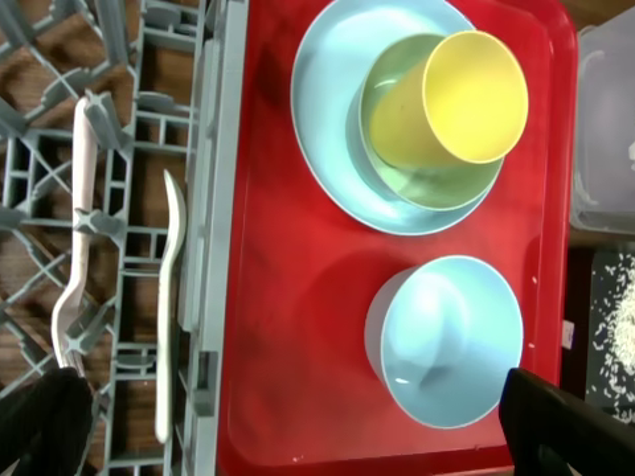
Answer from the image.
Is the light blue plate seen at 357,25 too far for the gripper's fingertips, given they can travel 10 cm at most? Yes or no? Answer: Yes.
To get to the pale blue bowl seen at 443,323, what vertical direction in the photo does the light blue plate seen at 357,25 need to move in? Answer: Down.
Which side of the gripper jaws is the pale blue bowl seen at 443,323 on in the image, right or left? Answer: Right.
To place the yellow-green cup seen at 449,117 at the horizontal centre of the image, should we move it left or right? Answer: Left.
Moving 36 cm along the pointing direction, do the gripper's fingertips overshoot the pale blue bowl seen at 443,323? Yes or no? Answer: Yes.
